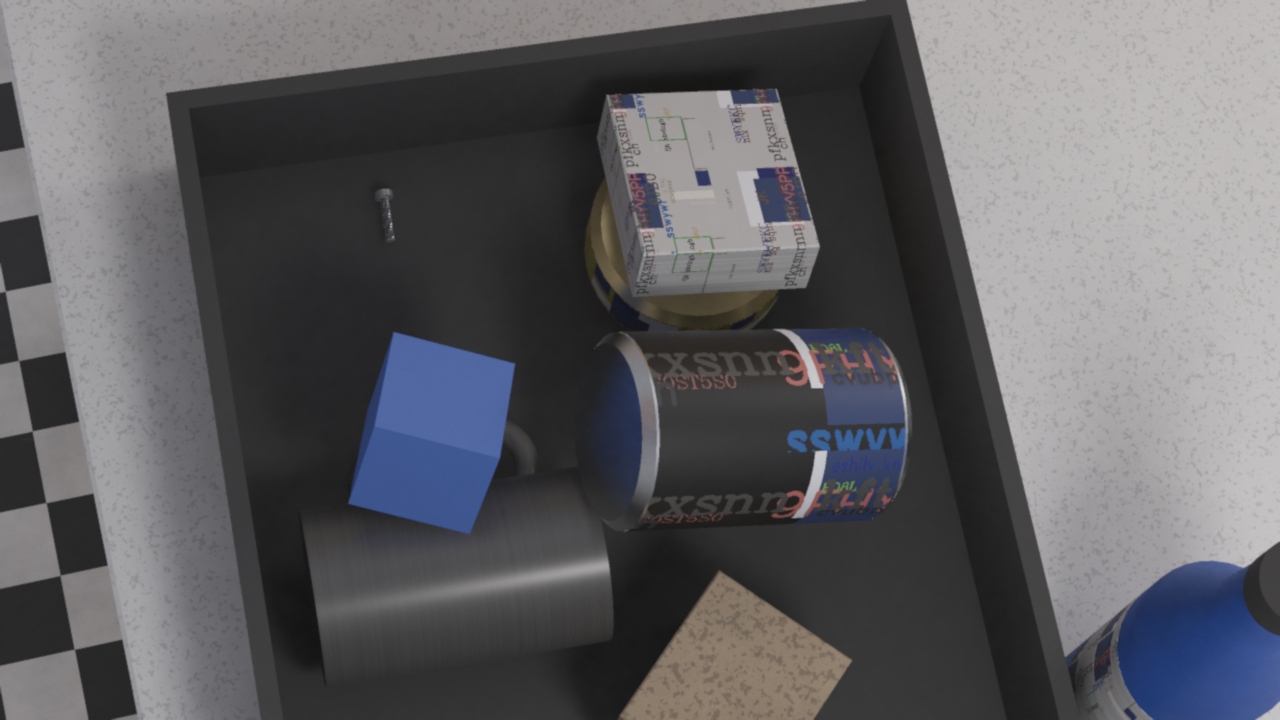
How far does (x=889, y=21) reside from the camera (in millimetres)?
1111

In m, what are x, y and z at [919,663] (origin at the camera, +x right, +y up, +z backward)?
(0.112, -0.122, -1.098)

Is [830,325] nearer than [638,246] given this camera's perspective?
No

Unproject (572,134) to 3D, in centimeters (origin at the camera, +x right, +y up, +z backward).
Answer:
(-2.9, 9.5, -115.4)

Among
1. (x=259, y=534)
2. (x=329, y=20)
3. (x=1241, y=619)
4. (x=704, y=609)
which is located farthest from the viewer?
(x=329, y=20)

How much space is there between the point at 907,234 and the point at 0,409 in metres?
0.950

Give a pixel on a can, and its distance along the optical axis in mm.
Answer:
(741, 428), 991 mm

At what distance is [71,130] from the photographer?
1134mm

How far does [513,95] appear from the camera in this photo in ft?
3.648

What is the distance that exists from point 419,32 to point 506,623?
279 millimetres

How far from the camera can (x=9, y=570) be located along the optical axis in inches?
73.40

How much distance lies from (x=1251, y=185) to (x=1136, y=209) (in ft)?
0.176

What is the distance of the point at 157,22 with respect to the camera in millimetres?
1154

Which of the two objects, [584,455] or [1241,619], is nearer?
[1241,619]

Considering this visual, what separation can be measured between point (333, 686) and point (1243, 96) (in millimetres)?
477

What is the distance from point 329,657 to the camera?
101.9 centimetres

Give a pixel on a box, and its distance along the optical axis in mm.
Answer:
(706, 192), 1069 mm

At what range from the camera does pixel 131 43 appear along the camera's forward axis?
1.149m

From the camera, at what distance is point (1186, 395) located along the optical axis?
1.150 m
